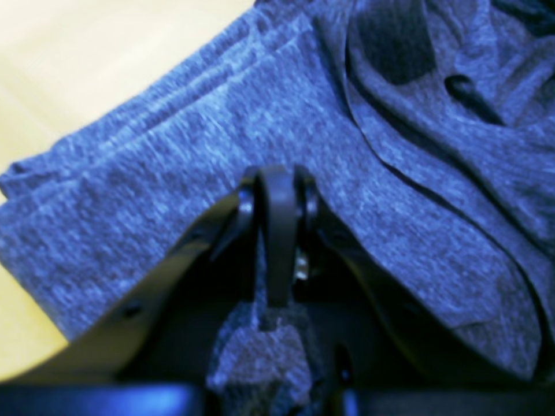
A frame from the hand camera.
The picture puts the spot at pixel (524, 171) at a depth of 6 in.
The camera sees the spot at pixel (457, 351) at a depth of 2 in.
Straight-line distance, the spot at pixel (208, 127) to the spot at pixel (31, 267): 3 in.
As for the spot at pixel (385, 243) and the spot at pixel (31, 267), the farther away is the spot at pixel (385, 243).
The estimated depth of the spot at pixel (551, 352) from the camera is 6 in.
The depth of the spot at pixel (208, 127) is 5 in.
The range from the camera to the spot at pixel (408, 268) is 6 in.
